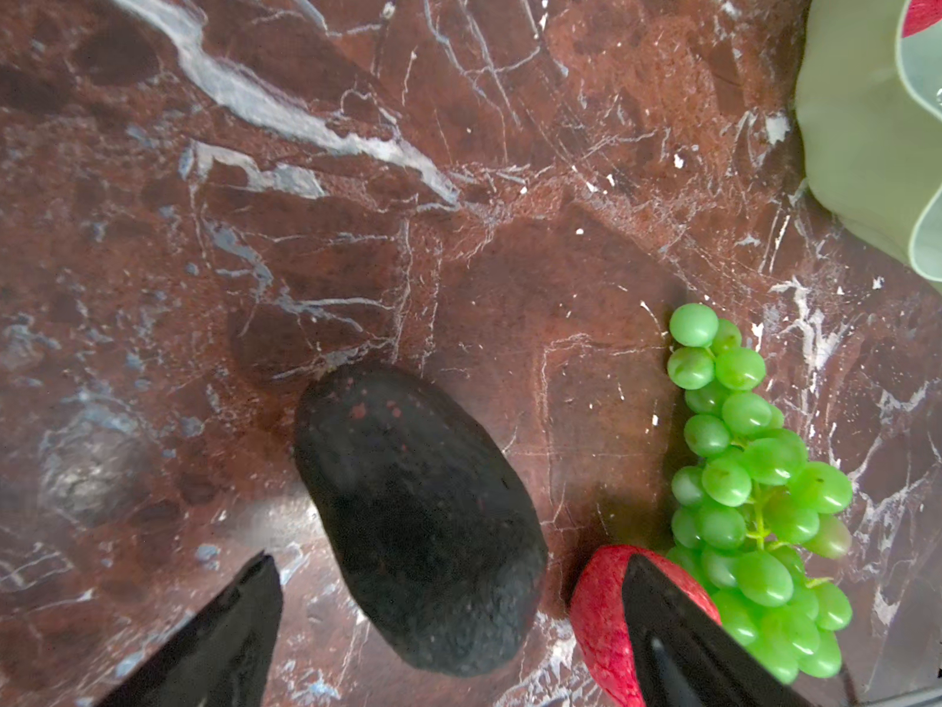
Tell me the sideways distance I'd have to cover to line up with the pale green fruit bowl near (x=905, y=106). Use metres. A rough figure will do. Tell me briefly. I'd say 0.17 meters to the right.
What distance is the dark avocado from the robot's fingertips (metres)? A rough figure will do. Tell me briefly. roughly 0.02 meters
what depth is the pale green fruit bowl at
Use metres. A rough figure will do. Tell me briefly. It's roughly 0.15 meters from the lens.
